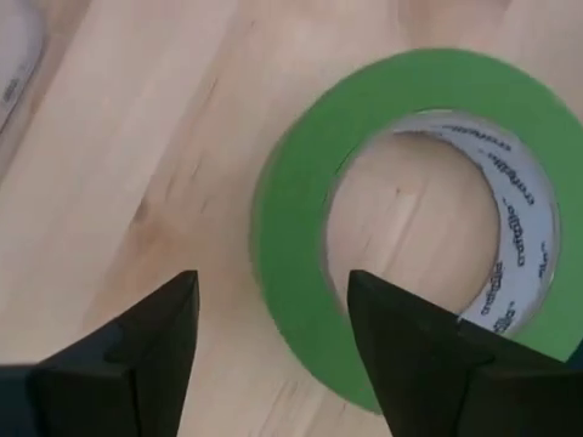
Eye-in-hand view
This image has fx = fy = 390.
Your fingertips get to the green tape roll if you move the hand 6.1 cm right, 5.1 cm up and 4.6 cm forward.
